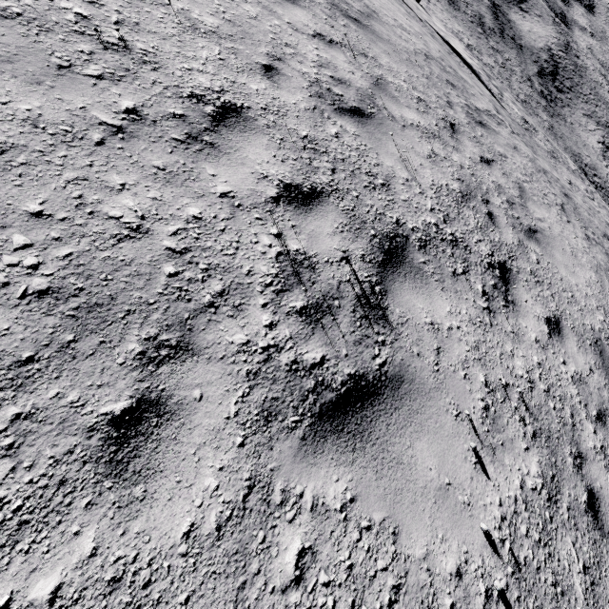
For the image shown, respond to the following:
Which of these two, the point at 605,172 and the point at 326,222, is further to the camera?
the point at 605,172

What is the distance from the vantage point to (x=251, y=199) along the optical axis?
260cm

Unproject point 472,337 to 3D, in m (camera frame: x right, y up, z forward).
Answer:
(1.80, -0.35, 3.27)

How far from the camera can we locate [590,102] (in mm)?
64188

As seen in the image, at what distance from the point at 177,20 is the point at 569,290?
6.89 metres

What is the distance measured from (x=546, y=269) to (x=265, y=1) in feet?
20.6

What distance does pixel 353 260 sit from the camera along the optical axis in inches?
115

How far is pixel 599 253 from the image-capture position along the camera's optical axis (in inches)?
313

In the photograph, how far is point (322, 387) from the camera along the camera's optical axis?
2.13 m

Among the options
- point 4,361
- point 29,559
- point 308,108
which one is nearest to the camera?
point 29,559

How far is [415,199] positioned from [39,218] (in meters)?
3.89

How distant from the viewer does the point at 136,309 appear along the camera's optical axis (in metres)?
1.78

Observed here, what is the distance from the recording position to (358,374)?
2328 mm

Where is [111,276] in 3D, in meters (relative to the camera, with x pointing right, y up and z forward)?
(-1.13, 0.17, 1.79)

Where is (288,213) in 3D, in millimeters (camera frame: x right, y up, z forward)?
(-142, 821, 2750)

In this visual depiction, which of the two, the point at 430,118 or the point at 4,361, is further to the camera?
the point at 430,118

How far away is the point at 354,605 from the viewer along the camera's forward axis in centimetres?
162

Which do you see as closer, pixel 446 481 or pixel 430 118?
pixel 446 481

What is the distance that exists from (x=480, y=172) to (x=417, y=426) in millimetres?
5757

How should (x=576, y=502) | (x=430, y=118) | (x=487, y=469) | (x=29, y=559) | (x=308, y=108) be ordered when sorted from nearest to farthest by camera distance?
(x=29, y=559)
(x=487, y=469)
(x=576, y=502)
(x=308, y=108)
(x=430, y=118)

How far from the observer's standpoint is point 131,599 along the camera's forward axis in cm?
126

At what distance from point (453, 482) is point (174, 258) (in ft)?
8.50

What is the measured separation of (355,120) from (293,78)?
0.98 m
